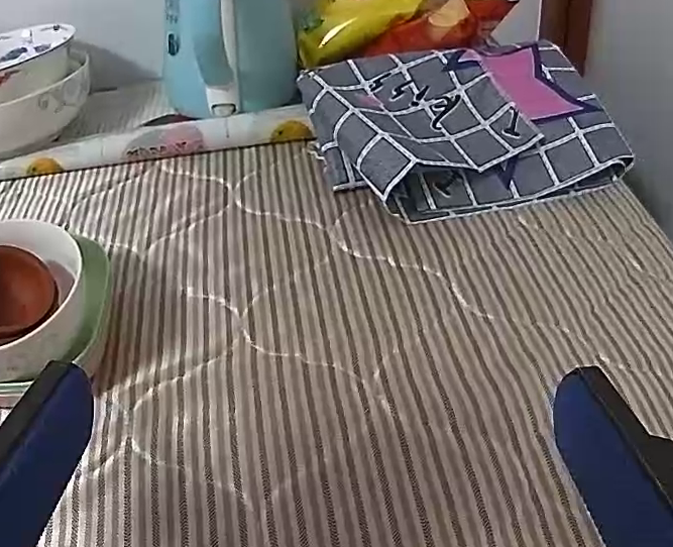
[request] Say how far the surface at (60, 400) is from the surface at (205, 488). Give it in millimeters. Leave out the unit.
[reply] 253
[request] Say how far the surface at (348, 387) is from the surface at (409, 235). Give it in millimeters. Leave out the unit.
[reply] 153
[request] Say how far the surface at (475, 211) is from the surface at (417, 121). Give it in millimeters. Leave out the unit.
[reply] 99
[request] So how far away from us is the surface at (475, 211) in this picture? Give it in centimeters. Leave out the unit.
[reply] 50.9
